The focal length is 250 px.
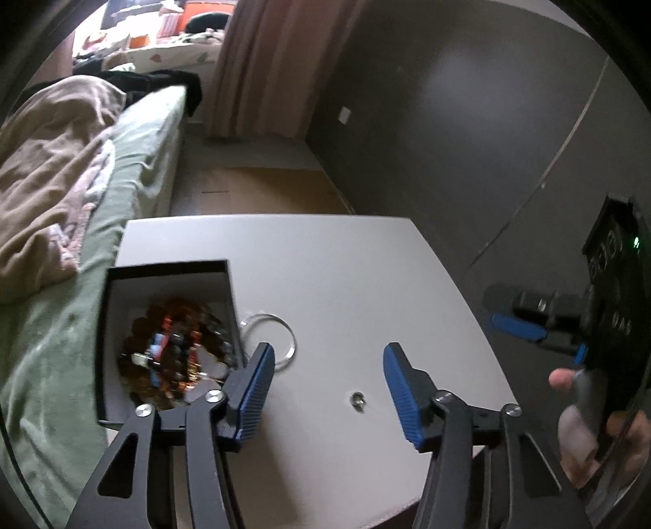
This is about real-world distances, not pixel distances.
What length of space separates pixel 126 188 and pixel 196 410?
39.2 centimetres

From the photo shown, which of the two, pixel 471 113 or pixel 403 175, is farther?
pixel 403 175

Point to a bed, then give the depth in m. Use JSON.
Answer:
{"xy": [134, 163], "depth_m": 0.315}

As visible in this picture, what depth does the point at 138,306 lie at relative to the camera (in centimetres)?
16.4

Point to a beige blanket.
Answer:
(49, 163)

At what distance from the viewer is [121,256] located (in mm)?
199

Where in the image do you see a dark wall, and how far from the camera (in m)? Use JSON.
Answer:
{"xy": [448, 122], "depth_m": 0.617}

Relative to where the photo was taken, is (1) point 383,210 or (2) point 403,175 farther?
(1) point 383,210

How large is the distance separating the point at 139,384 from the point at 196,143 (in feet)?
4.985

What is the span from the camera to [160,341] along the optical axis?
13.9cm

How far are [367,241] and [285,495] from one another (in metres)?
0.309

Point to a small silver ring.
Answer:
(358, 400)

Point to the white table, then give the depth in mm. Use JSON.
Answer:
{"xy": [326, 265], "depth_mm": 288}

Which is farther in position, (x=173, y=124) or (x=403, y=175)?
(x=403, y=175)

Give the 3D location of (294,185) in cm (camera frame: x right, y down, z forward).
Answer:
(-16.1, -48.1, 116.7)

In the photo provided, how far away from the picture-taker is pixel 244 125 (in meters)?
1.232

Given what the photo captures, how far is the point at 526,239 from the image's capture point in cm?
47.7

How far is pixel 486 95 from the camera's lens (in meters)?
0.466

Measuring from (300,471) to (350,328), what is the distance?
14.4 cm

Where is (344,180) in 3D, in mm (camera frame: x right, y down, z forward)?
(88, -512, 1184)

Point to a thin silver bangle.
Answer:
(281, 338)

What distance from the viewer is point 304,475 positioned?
148 mm

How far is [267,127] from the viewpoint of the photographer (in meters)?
1.327
